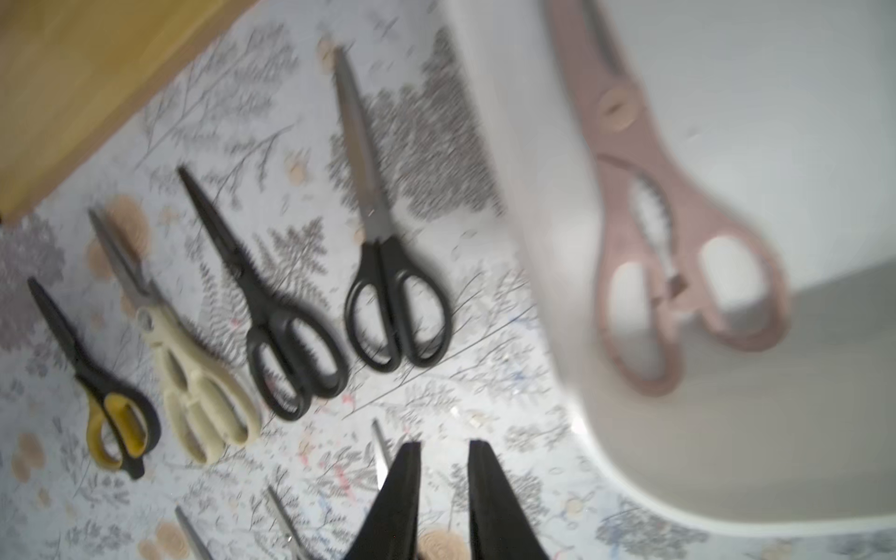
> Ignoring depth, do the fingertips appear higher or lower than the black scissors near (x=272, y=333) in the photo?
lower
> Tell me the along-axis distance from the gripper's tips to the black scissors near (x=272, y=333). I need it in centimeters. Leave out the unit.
10.8
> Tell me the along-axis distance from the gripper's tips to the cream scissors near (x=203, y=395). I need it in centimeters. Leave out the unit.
10.7
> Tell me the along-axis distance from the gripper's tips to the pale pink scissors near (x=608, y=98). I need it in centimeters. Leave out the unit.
9.2
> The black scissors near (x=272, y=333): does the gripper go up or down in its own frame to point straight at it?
down
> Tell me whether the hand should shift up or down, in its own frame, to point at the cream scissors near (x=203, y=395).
down
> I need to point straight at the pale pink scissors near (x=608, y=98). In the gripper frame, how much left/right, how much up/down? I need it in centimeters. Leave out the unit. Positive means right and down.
7.0, -9.3
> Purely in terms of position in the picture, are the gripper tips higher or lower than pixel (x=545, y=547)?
higher
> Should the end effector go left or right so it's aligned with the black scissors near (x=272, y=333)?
left
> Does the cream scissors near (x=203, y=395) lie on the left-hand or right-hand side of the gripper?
left
